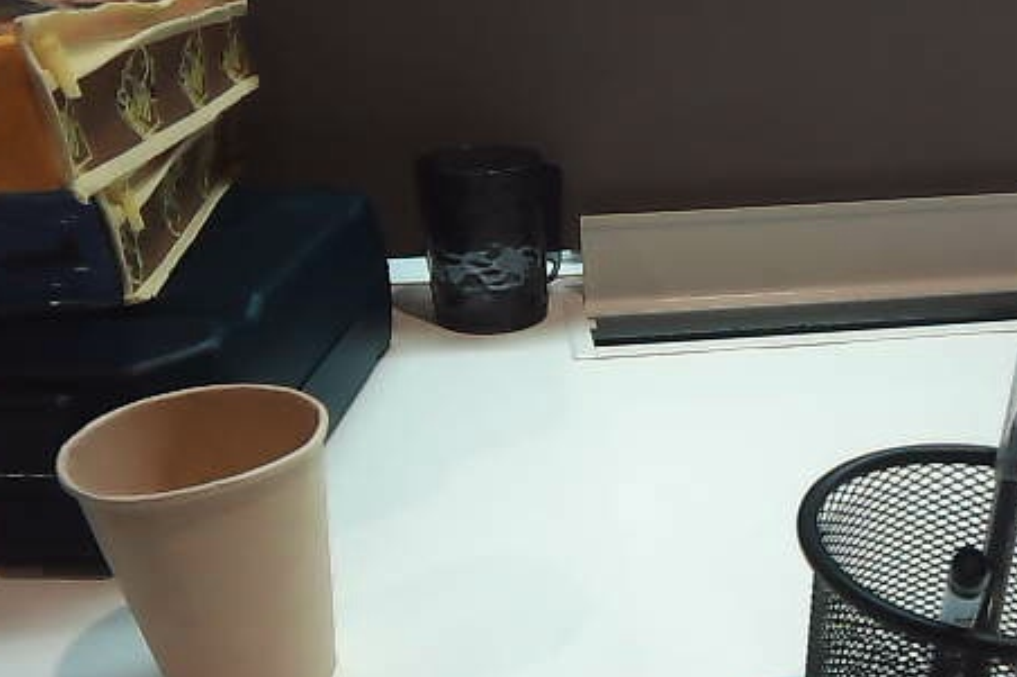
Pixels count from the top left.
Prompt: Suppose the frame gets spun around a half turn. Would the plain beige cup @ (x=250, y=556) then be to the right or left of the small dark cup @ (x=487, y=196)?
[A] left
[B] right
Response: [B] right

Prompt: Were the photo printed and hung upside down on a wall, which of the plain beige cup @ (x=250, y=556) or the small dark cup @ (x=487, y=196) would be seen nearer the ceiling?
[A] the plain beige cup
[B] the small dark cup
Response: [A] the plain beige cup

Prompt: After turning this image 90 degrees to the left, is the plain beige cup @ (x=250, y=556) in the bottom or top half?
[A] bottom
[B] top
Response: [A] bottom

